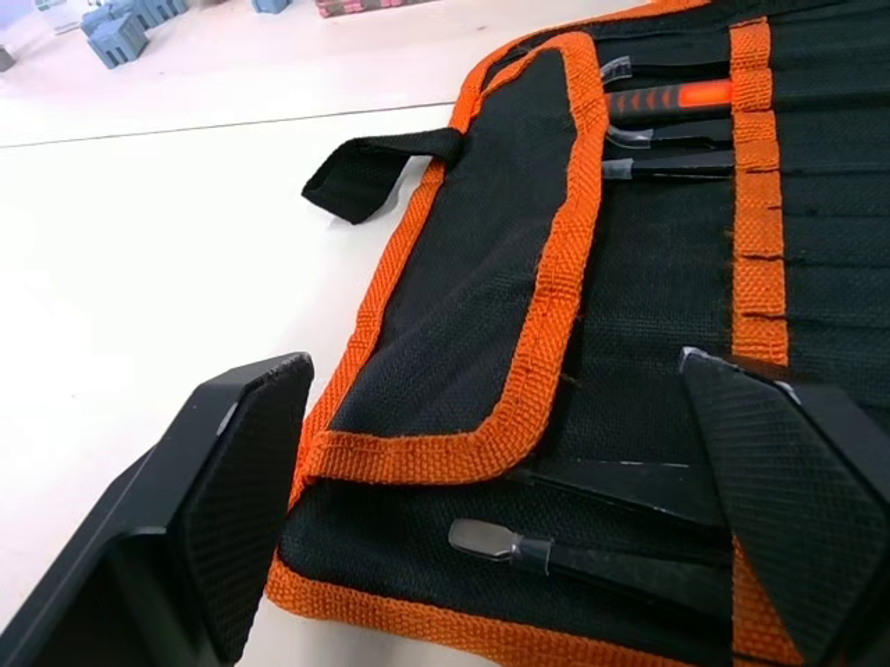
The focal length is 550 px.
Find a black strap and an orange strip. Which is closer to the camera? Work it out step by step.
Black strap: at (351, 186), depth ~ 17.5 cm
Orange strip: at (761, 638), depth ~ 7.4 cm
Depths: 7.4 < 17.5
Answer: orange strip
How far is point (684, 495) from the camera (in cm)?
9.0
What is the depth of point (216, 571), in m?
0.063
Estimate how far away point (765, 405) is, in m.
0.074
